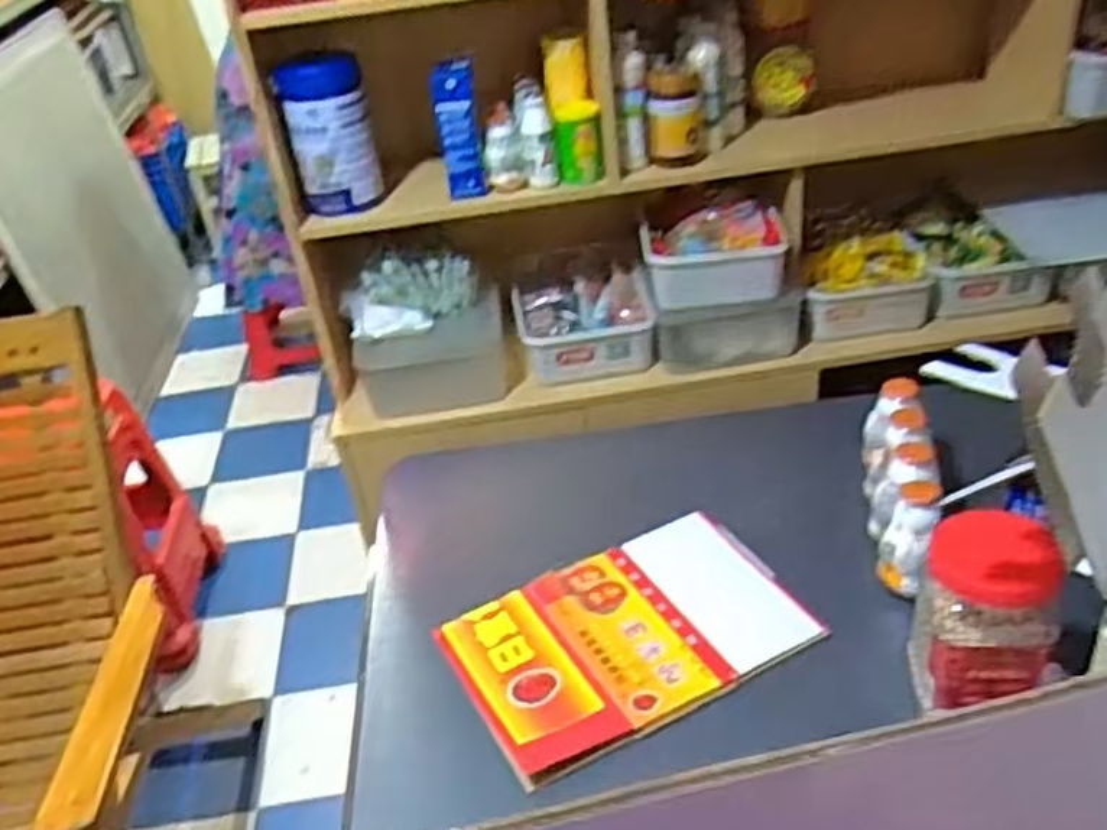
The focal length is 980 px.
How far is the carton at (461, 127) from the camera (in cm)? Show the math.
Opposite edges: (449, 58), (466, 199)
Actual span: about 22.4 cm
Span in pixels = sqrt((466 - 449)^2 + (199 - 58)^2) = 142 px
Distance from the camera = focal length * actual span / span in pixels = 980 * 22.4 / 142 = 154.6 cm
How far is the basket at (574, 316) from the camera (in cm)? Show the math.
Opposite edges: (514, 321), (654, 321)
Actual span: about 25.0 cm
Span in pixels = 654 - 514 = 140 px
Distance from the camera = focal length * actual span / span in pixels = 980 * 25.0 / 140 = 175.0 cm
